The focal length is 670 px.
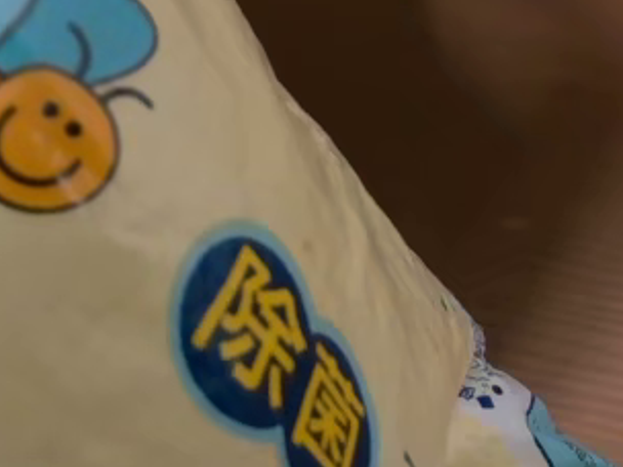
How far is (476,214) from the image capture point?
0.17m

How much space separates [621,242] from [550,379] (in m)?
0.04

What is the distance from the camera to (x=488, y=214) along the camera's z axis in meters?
0.17

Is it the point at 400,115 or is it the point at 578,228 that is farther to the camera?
the point at 578,228

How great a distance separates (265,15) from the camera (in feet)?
0.47

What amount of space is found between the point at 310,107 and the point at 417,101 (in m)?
0.03

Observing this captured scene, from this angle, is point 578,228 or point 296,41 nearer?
point 296,41

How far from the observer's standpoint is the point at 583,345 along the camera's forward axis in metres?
0.19

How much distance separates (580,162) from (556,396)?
71 mm

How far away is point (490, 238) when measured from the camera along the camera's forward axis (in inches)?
6.88

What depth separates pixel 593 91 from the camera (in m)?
0.17

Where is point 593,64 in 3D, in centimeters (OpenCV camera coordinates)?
(6.7, -4.0, 16.4)

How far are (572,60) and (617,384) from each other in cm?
9.8

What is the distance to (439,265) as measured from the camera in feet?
0.57

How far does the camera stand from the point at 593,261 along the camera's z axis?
18.4 centimetres

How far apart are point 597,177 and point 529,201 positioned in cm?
1.9

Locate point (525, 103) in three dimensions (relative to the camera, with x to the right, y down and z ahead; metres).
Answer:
(0.051, -0.031, 0.164)

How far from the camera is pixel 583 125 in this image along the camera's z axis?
170 mm

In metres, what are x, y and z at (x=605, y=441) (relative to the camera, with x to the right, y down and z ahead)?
(0.091, 0.065, 0.208)

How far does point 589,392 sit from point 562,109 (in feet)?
0.28
